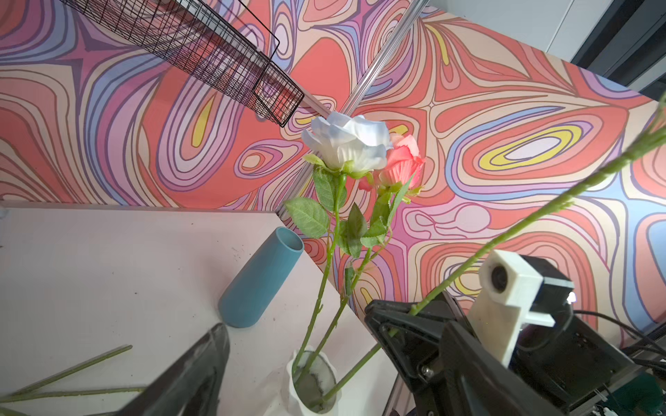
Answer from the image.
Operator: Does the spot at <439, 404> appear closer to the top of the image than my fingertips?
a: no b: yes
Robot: a: no
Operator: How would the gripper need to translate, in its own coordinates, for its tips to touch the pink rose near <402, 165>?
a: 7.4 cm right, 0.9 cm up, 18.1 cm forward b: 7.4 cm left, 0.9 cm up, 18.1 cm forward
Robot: a: 7.4 cm right, 0.9 cm up, 18.1 cm forward
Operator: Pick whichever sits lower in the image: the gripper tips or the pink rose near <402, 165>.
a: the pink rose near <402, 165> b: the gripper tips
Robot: b: the gripper tips
